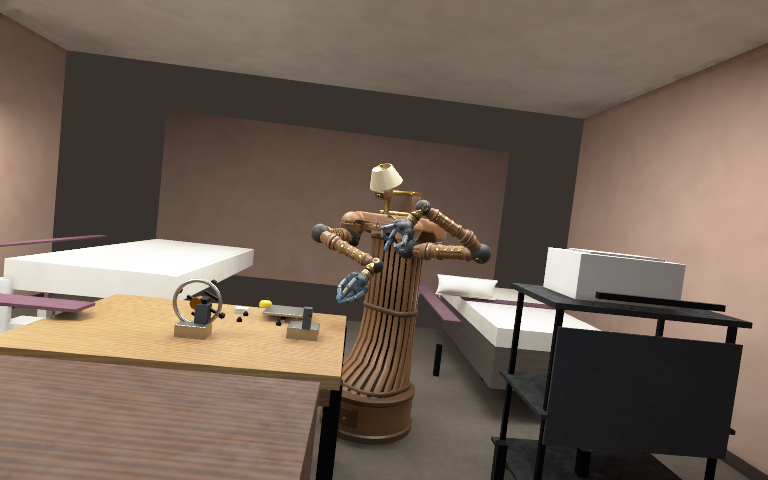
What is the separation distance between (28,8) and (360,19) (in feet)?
9.752

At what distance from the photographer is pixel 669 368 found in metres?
2.058

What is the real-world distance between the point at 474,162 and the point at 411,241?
6032 millimetres

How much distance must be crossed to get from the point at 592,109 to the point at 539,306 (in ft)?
7.901

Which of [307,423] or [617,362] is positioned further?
[617,362]

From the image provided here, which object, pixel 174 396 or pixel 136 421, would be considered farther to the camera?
pixel 174 396

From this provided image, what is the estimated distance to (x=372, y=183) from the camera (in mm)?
2734

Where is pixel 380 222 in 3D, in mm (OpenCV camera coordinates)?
(-22, -108, 2763)

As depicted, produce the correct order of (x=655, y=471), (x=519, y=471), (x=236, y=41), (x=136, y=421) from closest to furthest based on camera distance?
(x=136, y=421), (x=519, y=471), (x=655, y=471), (x=236, y=41)

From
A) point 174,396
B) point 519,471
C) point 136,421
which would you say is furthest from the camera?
point 519,471

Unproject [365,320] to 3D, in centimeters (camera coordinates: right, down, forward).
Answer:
(-12.3, 53.7, 297.2)

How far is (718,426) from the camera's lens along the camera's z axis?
209.0 cm

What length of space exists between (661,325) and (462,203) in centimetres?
580.8

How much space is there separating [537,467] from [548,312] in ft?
6.643

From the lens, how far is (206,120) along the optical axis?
310.94 inches

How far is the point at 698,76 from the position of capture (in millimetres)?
3581

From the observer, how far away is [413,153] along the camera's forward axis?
8163 mm

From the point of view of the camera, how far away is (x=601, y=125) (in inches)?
195.69

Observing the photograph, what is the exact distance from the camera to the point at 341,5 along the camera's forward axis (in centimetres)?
314.3

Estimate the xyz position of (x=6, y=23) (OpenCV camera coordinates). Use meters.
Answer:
(-3.487, -2.000, 4.118)

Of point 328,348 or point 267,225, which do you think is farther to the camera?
point 267,225

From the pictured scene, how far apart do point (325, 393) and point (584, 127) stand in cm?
499.9

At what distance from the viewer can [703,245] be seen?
334.1 cm
